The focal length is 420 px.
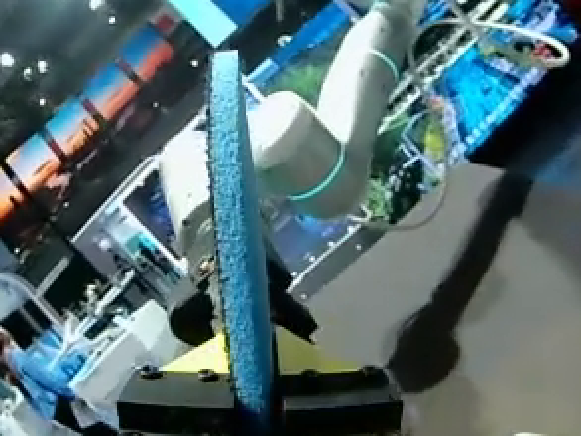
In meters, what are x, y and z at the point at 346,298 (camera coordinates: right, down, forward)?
(0.123, 0.180, 0.921)

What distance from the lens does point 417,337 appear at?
0.618 meters

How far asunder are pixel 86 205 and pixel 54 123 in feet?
4.669

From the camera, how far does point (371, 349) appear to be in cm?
68.3

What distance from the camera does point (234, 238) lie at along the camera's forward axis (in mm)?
86

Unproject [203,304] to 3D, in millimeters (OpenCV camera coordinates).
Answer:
(-74, 74, 349)

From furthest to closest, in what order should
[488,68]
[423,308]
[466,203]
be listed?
[488,68] > [466,203] > [423,308]

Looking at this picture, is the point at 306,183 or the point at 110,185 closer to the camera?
the point at 306,183

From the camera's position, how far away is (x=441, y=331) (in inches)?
22.91

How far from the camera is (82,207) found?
6.091m

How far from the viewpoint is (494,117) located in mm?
2350

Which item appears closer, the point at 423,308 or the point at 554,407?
the point at 554,407

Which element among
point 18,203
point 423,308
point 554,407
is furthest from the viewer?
point 18,203

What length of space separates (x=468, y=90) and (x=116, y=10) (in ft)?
18.270

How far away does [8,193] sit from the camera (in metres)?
5.856

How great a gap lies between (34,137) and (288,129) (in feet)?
22.715

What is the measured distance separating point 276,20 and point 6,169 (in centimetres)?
577.1

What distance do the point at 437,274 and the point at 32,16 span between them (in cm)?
606.5

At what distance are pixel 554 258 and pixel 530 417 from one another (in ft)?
0.773

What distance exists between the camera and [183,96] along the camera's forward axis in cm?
597.0

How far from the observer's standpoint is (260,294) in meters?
0.087

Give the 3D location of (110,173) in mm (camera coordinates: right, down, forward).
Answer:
(-2791, -652, 6064)
